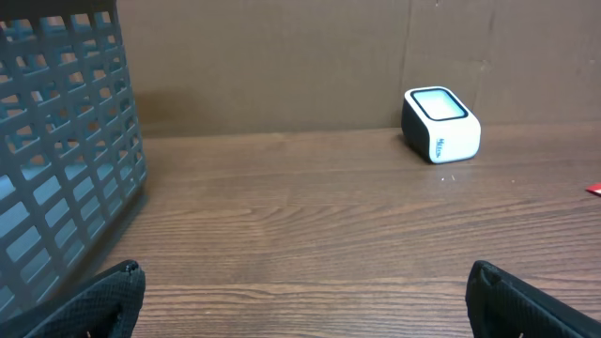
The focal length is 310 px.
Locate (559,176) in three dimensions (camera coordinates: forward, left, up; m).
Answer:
(0.428, -0.365, -0.010)

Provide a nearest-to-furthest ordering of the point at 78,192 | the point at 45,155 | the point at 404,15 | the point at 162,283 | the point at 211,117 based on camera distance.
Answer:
the point at 45,155 → the point at 78,192 → the point at 162,283 → the point at 404,15 → the point at 211,117

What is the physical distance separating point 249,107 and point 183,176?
8.00 inches

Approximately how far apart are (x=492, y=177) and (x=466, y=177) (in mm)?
36

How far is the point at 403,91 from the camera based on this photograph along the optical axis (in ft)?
1.923

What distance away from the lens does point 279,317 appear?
10.43 inches

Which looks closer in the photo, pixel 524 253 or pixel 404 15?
pixel 524 253

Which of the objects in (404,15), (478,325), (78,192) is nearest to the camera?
(478,325)

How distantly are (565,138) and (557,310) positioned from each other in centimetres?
62.1

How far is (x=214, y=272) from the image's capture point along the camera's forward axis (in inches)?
12.31

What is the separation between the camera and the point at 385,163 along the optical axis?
48.7cm

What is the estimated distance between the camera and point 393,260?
31.4 centimetres

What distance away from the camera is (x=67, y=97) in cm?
26.0

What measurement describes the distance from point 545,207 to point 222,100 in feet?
1.805

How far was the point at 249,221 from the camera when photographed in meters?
0.381

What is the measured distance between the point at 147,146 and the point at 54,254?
37.9 cm

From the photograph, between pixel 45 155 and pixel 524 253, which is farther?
pixel 524 253

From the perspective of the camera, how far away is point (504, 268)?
29.7 centimetres

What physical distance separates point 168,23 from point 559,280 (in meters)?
0.657

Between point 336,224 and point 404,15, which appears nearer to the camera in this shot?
point 336,224

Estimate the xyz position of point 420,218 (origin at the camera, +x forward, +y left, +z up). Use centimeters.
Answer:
(36.9, -14.3, -5.9)

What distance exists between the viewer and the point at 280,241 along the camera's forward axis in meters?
0.346

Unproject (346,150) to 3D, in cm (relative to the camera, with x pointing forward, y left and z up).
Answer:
(53.3, -7.6, 3.3)
